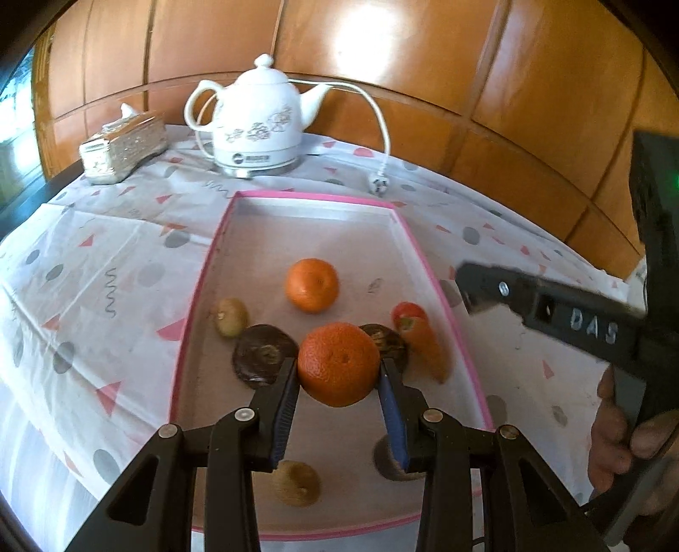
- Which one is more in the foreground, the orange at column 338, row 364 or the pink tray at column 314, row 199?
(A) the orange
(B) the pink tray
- A
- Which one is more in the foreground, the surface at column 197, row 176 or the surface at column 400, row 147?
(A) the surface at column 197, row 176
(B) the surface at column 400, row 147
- A
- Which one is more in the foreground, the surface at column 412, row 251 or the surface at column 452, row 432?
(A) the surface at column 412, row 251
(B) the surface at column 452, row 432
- B
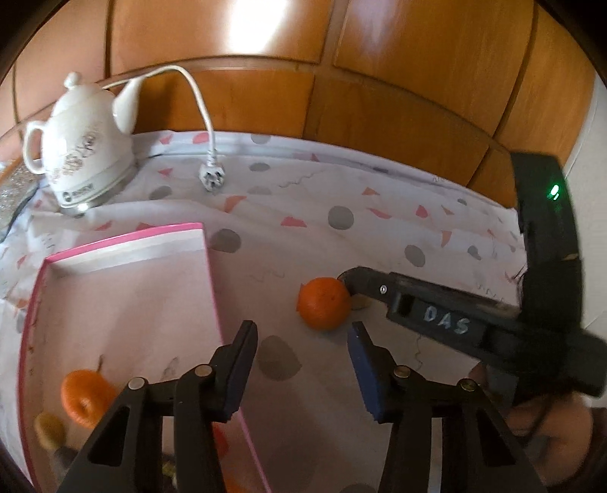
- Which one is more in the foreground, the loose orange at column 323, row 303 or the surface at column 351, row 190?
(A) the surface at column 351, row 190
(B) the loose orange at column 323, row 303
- B
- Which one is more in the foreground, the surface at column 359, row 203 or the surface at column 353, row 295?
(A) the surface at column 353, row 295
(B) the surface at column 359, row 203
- A
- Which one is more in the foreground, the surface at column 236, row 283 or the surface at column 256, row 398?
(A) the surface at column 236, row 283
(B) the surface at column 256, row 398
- B
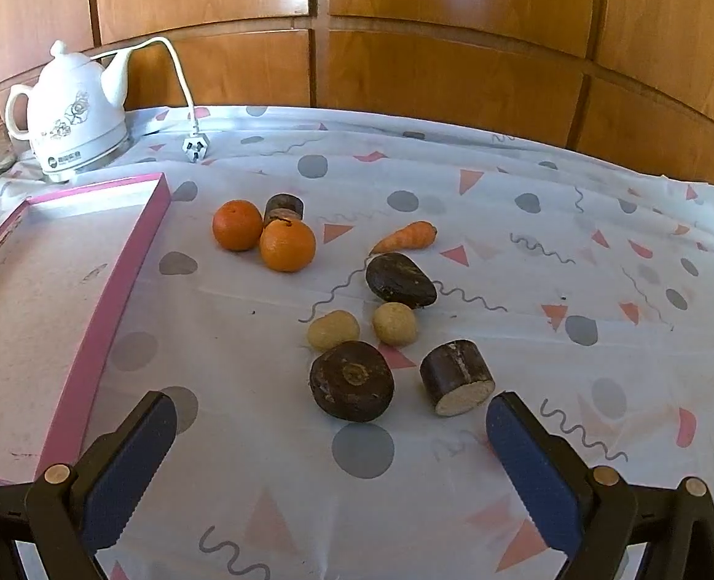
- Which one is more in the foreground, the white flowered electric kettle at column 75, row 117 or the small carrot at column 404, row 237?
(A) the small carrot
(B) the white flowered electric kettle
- A
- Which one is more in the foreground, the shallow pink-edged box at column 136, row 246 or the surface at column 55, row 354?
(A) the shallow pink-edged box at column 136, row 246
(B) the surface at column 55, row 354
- B
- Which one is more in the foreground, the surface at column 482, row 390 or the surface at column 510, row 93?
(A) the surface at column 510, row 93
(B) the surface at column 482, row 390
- B
